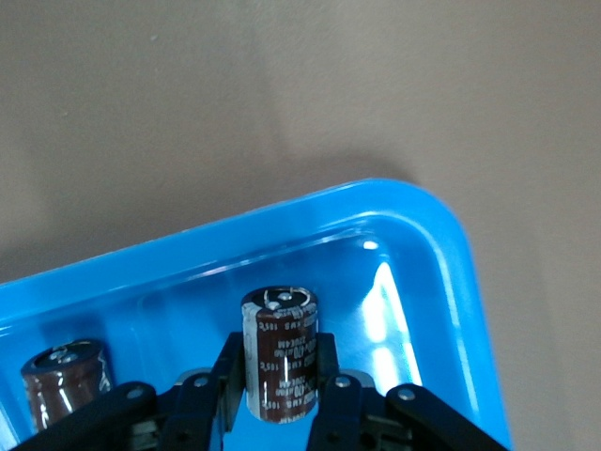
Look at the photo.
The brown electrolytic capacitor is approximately 27 mm in width.
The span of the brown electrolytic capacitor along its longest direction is 52 mm.
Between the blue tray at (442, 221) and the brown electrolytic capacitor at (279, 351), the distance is 75 mm.
